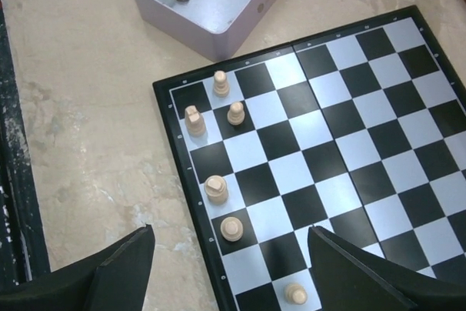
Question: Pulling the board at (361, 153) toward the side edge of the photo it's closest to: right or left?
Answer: right

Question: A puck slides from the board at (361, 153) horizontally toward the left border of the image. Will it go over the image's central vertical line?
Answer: yes

